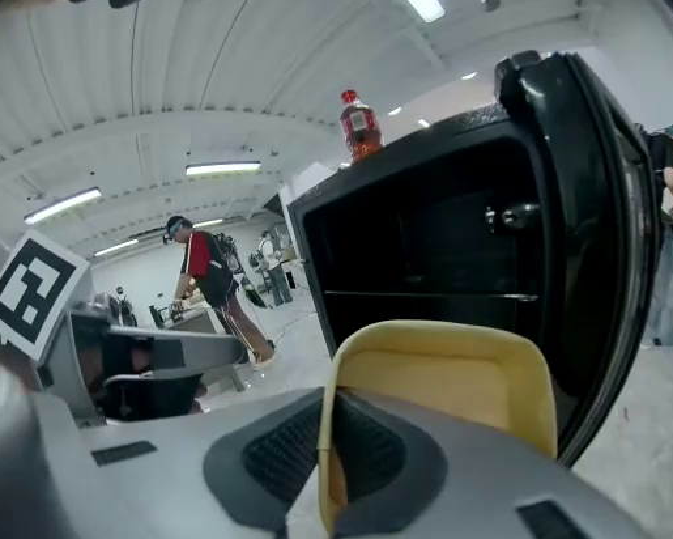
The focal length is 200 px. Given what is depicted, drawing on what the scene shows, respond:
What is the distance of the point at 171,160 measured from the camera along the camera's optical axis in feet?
7.238

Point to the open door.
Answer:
(590,219)

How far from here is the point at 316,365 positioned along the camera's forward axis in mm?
1553

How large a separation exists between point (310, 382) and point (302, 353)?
0.481 m

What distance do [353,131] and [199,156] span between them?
134.03 inches

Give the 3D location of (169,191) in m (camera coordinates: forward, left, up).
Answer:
(2.828, 2.992, 1.486)

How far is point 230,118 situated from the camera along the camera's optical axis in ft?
6.262

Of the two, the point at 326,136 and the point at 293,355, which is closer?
the point at 293,355

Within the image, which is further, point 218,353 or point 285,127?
point 285,127

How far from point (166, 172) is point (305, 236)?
11.942ft

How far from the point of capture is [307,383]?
1.319m

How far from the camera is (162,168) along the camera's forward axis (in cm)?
225.0

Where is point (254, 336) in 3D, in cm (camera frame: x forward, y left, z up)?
(163.5, 74.8, -60.3)

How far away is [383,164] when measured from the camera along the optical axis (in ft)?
0.682

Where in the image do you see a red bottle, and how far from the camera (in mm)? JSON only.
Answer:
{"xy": [360, 124], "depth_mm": 277}

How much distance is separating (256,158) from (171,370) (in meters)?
4.016

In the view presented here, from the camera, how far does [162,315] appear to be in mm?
1328

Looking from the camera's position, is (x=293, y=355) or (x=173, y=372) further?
(x=293, y=355)

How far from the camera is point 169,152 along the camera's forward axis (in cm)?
202.1
